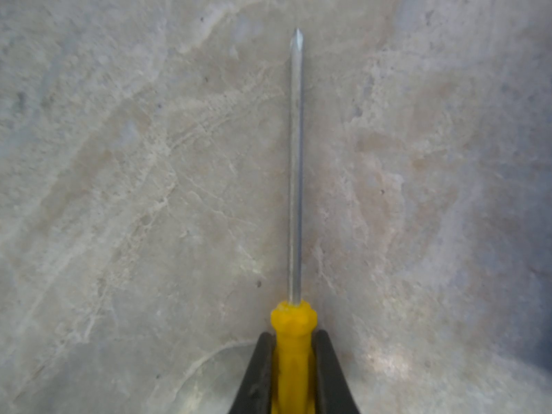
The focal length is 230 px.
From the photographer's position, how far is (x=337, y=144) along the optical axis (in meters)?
0.091

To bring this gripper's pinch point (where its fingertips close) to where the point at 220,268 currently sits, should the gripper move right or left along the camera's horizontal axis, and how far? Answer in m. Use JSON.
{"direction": "left", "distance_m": 0.029}

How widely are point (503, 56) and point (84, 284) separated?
0.188 m

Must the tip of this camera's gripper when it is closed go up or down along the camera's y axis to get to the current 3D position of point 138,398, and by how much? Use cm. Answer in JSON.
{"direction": "down", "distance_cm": 2.5}

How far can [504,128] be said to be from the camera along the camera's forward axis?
0.083 meters

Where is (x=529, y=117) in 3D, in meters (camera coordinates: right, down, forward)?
(0.097, -0.032, 0.082)

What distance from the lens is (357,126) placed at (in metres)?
0.090

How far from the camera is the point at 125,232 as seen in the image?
10.1 centimetres

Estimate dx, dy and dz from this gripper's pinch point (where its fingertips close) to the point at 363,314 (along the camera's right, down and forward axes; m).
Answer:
(0.030, -0.011, -0.001)

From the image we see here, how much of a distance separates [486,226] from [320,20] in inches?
3.93

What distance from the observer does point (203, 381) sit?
10.0cm

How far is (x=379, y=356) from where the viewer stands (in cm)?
9.2

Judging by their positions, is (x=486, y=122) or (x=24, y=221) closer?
(x=486, y=122)

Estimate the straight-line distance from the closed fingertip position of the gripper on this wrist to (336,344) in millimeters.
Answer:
19

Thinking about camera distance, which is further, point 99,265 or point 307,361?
point 99,265

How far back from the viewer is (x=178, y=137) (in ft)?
0.320

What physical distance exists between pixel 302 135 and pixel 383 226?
0.154ft

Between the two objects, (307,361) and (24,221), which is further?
(24,221)

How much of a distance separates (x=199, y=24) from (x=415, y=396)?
16.6cm

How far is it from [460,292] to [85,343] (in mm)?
158

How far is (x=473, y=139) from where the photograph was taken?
8.5 cm

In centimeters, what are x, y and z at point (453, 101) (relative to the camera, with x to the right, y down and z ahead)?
(6.9, -3.8, 8.5)

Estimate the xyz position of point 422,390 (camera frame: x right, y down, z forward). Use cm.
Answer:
(6.1, 7.1, 9.0)

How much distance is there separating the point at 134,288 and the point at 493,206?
0.488 ft

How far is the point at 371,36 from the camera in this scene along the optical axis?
8.8 centimetres
